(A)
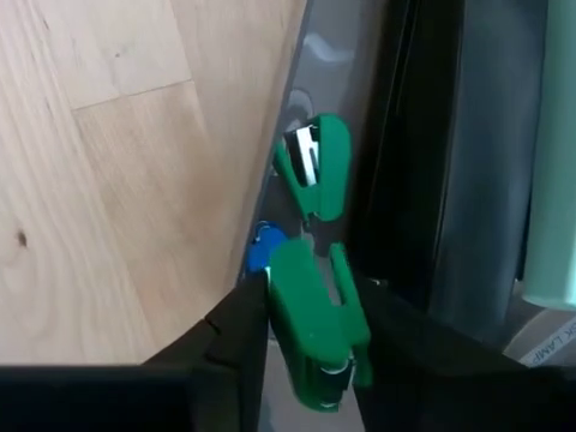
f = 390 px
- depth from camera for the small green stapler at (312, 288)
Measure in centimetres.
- 9.5 centimetres.
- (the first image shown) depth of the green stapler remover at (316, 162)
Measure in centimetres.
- 14.7 centimetres.
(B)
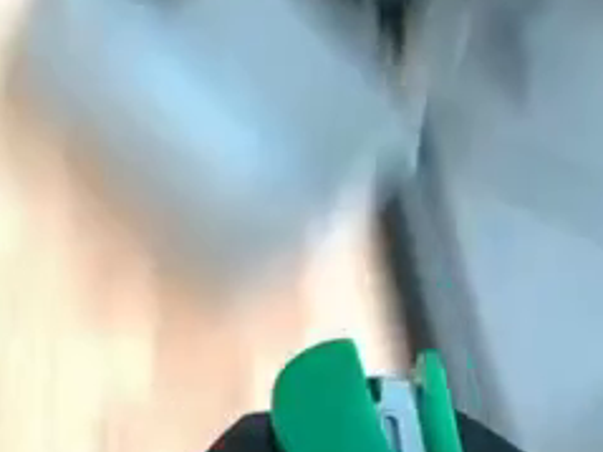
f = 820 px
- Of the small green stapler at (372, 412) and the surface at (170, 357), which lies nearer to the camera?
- The small green stapler at (372, 412).
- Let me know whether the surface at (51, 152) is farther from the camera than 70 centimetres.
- No.
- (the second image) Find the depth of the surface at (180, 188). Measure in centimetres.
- 39.5 centimetres.
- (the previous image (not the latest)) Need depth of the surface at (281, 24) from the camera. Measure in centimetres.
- 15.5 centimetres.
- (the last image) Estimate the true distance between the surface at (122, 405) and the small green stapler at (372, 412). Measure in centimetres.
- 26.9 centimetres.
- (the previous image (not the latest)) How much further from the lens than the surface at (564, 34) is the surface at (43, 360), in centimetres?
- 2.3 centimetres.
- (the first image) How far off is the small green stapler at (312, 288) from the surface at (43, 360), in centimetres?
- 13.0 centimetres.
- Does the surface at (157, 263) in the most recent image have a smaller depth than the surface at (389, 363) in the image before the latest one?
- No.
